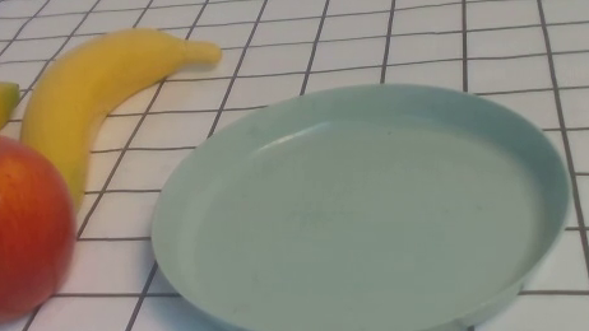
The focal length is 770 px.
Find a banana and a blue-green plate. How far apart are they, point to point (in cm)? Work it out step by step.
Banana: at (112, 66), depth: about 46.2 cm
Blue-green plate: at (353, 222), depth: about 36.8 cm
Offset across the image: about 16.8 cm
Depth offset = 46.2 - 36.8 = 9.4 cm
Straight-line distance = sqrt(offset across the image^2 + depth offset^2) = sqrt(16.8^2 + 9.4^2) = 19.3 cm
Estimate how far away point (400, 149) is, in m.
0.41
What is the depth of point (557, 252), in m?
0.34
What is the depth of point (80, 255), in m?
0.38
